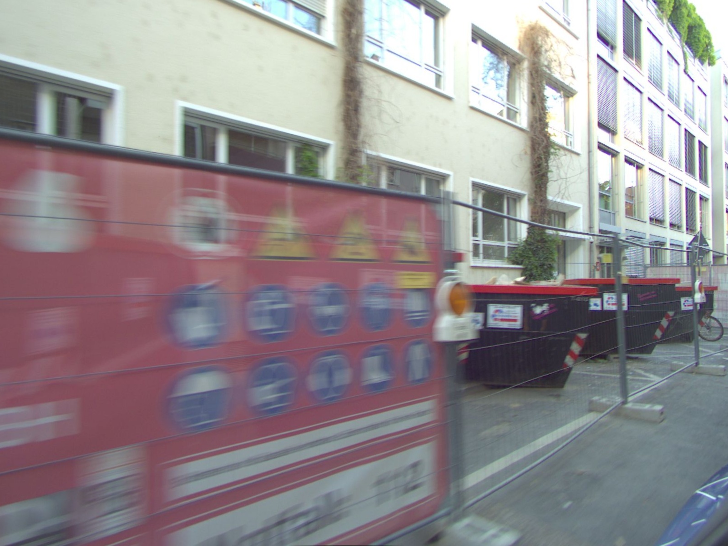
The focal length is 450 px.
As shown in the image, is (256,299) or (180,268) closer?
(180,268)

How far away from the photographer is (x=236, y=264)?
1896mm

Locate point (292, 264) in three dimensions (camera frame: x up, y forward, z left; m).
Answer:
(0.04, 2.00, 0.32)

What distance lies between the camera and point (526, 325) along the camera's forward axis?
596 cm

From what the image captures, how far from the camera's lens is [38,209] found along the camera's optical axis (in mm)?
1449

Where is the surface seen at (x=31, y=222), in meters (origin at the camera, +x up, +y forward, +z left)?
(0.16, 1.44, 1.09)

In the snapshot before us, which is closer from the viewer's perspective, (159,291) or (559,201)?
(159,291)

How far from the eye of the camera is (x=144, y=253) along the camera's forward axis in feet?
5.39

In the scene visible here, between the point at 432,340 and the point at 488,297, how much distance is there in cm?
440

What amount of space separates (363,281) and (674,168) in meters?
26.5

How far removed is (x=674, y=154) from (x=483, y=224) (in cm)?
1755

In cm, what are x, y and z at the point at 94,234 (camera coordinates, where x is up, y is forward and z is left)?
(13, 156, 95)

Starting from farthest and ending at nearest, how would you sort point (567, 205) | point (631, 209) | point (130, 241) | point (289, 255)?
point (631, 209) → point (567, 205) → point (289, 255) → point (130, 241)

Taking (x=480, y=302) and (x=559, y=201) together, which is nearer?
(x=480, y=302)

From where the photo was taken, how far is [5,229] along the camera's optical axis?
139cm

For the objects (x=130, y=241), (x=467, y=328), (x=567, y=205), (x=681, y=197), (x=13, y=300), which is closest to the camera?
(x=13, y=300)

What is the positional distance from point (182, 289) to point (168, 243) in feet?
0.59

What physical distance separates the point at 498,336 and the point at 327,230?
4.49 meters

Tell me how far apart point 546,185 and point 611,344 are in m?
5.70

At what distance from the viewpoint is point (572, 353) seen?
9409 millimetres

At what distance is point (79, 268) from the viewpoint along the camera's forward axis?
5.02 ft

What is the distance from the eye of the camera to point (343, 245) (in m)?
2.28

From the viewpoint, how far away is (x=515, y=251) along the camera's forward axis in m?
13.2
